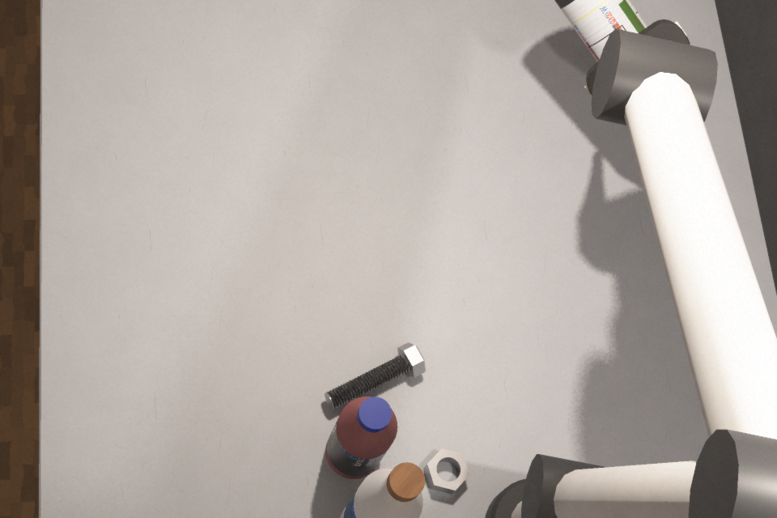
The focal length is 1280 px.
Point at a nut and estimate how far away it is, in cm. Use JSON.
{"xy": [456, 462], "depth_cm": 129.4}
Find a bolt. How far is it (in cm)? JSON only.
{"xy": [379, 375], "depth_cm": 130.6}
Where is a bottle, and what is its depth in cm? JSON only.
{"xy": [361, 437], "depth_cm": 117.0}
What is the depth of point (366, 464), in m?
1.221
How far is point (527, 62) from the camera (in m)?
1.496
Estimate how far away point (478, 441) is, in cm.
132.1
